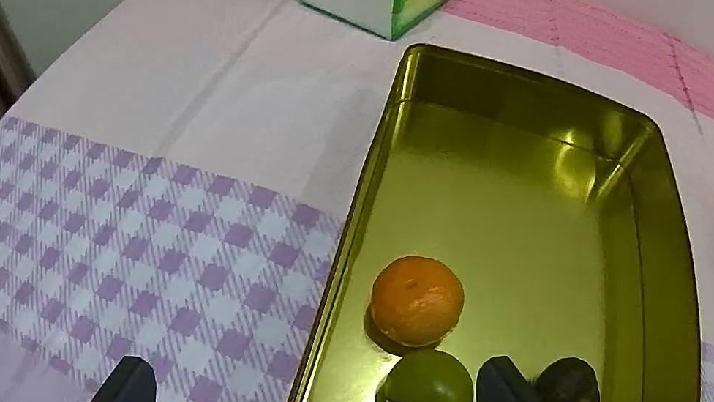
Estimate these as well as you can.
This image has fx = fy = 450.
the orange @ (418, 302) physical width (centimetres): 3.9
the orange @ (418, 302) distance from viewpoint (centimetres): 18.1
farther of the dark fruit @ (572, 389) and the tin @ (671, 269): tin
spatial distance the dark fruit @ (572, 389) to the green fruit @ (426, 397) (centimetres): 6.7
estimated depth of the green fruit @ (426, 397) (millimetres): 160
